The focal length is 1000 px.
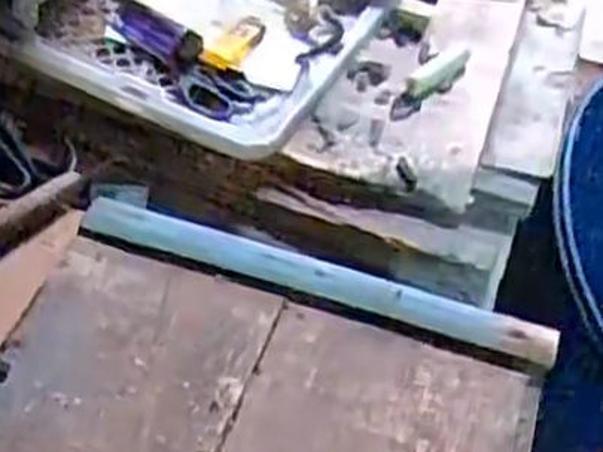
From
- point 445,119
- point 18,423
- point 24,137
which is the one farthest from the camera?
point 445,119

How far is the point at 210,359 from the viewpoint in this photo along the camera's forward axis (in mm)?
606

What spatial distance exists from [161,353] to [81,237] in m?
0.109

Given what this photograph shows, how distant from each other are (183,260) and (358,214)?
6.86 inches

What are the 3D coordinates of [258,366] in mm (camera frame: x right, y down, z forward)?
(-26, 86, 604)

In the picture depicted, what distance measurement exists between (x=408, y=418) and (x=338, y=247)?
0.199 metres

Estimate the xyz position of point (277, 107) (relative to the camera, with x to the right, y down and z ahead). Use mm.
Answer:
(-20, -95, 822)

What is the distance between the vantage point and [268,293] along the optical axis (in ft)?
2.120

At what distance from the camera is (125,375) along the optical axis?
58.4cm

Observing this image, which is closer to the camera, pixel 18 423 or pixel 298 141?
pixel 18 423

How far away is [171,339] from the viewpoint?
2.003 ft

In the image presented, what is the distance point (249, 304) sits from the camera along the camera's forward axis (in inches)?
25.14

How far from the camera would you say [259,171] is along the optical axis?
780 mm

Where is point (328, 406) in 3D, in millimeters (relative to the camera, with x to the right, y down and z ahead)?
(16, 107, 589)

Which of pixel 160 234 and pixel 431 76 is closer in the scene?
pixel 160 234

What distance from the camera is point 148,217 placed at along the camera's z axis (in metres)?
0.673

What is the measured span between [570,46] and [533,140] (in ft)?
0.547

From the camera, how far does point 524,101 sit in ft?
3.037

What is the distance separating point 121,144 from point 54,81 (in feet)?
0.249

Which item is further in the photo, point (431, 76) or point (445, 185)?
point (431, 76)

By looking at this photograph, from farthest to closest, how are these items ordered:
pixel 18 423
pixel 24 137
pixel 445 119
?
pixel 445 119 → pixel 24 137 → pixel 18 423

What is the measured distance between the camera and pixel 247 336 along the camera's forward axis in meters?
0.618

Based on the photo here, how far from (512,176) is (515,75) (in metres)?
0.133
